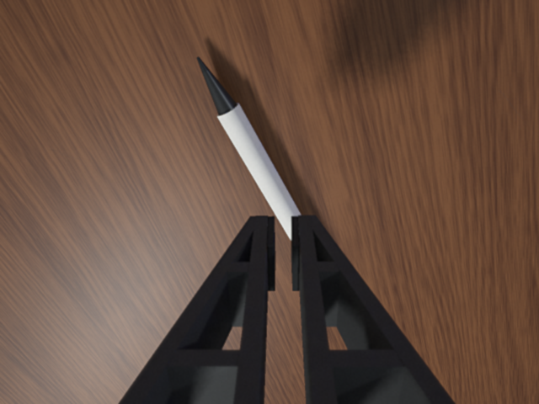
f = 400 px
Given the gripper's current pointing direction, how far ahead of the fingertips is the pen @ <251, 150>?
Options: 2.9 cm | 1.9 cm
2.9 cm
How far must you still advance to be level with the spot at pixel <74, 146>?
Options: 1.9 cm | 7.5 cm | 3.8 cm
3.8 cm
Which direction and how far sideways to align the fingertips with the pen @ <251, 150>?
left 1.0 cm
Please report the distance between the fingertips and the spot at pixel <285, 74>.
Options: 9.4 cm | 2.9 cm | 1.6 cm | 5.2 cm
5.2 cm
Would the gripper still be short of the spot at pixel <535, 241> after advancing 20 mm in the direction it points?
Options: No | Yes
Yes
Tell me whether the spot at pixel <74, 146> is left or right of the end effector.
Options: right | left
left
